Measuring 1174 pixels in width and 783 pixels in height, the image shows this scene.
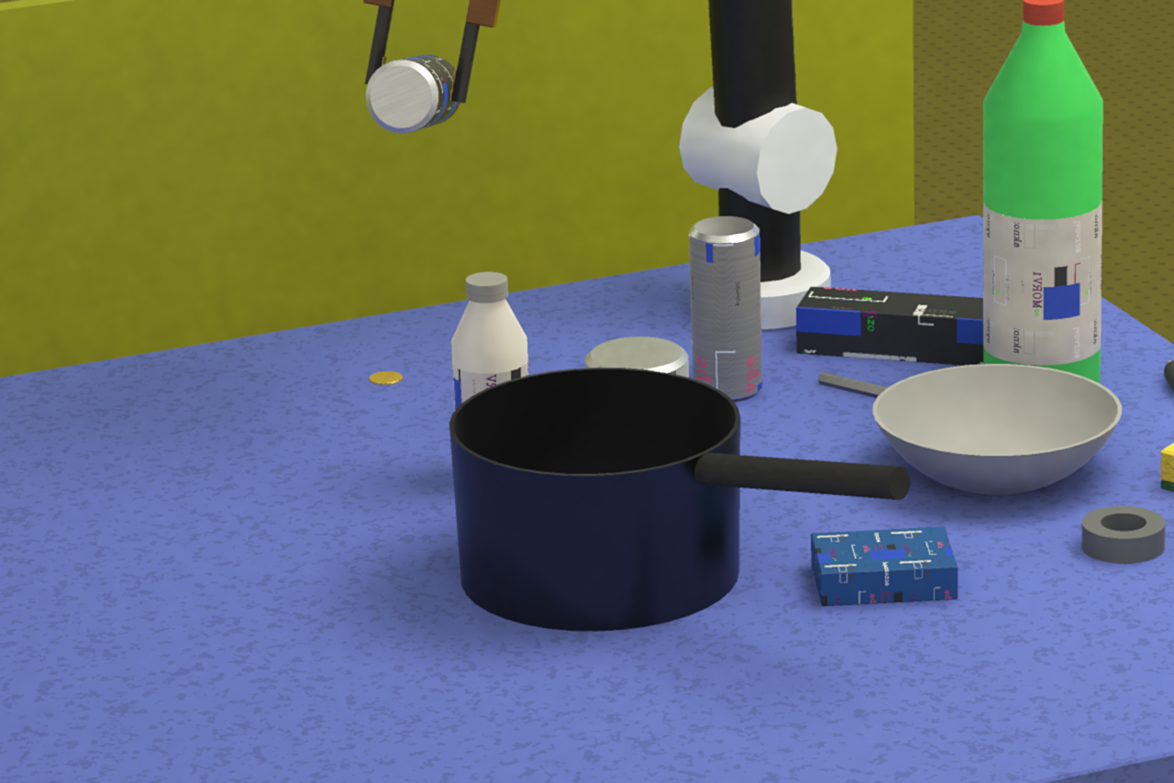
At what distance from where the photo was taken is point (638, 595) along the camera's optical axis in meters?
3.057

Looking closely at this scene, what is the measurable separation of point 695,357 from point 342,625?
47.5 cm

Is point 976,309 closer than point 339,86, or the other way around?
point 976,309

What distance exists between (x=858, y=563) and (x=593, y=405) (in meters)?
0.241

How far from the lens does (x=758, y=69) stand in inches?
138.71

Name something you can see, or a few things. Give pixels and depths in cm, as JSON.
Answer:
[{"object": "coin", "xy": [385, 378], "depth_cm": 351.1}, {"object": "box", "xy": [883, 566], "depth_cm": 308.7}]

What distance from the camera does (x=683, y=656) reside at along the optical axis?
3.022m

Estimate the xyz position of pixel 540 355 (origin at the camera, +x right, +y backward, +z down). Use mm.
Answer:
(-36, -3552, -28)

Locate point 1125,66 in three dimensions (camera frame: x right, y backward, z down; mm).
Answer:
(824, -6939, -497)

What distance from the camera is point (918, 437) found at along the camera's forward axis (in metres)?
3.324

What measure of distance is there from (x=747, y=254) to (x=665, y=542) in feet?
1.362

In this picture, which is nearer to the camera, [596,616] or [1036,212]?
[596,616]

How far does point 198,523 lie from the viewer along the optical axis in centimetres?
325.9

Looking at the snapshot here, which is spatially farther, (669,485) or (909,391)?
(909,391)

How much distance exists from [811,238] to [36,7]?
2.419 ft

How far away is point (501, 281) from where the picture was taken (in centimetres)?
326.0

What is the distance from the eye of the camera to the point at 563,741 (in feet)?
9.536

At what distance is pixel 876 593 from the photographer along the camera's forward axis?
3.087 meters
